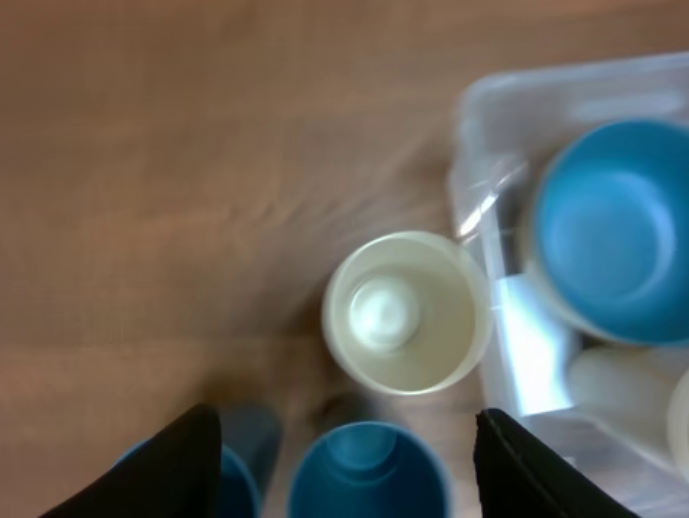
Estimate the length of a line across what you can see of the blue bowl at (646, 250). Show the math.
True size ≈ 16.9 cm
Edge pixels: (619, 341), (678, 125)
Size in pixels = sqrt((678 - 619)^2 + (341 - 125)^2) = 224 px
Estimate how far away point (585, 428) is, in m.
0.419
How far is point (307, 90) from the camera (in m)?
0.455
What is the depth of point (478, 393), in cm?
42.3
